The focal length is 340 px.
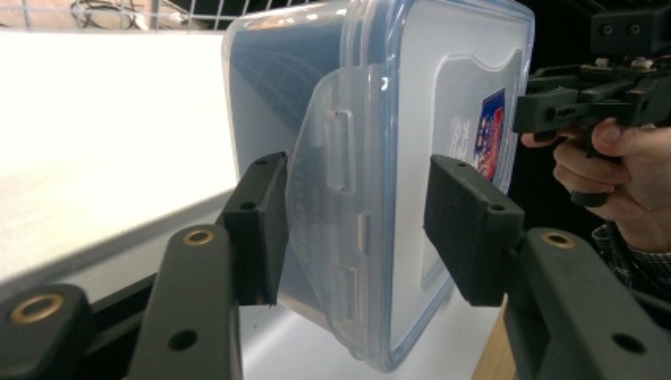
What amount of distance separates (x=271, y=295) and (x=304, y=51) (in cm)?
8.2

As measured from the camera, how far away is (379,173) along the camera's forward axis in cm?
11.1

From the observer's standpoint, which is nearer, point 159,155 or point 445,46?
point 445,46

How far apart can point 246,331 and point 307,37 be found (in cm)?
29.9

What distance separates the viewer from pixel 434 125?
6.03 inches

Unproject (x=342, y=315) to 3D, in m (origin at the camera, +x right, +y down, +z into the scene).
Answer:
(0.003, 0.055, 0.151)

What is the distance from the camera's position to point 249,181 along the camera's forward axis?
0.095 m

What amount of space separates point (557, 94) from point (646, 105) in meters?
0.058

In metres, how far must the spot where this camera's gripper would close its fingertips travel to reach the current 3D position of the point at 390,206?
0.009

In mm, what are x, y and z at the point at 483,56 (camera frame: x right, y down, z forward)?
(81, -73, 187)

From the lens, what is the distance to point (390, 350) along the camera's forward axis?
144 millimetres

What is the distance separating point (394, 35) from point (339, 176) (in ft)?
0.155

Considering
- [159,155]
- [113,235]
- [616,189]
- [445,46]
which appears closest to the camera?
[445,46]

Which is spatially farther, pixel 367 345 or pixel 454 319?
pixel 454 319

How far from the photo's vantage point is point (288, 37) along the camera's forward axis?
124 millimetres

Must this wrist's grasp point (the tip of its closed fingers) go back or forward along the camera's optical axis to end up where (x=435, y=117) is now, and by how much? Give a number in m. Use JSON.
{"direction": "forward", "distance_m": 0.041}

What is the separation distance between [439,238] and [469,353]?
40.6 centimetres

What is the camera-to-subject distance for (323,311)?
0.161 m

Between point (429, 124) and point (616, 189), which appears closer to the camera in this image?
point (429, 124)

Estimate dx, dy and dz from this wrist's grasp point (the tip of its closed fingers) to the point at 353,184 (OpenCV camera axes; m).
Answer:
(-0.004, -0.004, 0.006)

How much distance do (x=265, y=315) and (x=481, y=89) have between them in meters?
0.291

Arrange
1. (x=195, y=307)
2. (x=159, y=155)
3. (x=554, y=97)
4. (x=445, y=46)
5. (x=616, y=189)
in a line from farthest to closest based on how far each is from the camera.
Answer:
1. (x=159, y=155)
2. (x=616, y=189)
3. (x=554, y=97)
4. (x=445, y=46)
5. (x=195, y=307)

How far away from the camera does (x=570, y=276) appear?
6.4cm

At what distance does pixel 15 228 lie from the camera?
299mm

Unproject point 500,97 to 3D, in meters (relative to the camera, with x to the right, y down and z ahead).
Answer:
(0.106, -0.060, 0.219)

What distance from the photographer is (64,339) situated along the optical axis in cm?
5.4

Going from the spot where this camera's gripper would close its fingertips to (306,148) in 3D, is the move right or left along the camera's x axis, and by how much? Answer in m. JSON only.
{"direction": "left", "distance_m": 0.021}
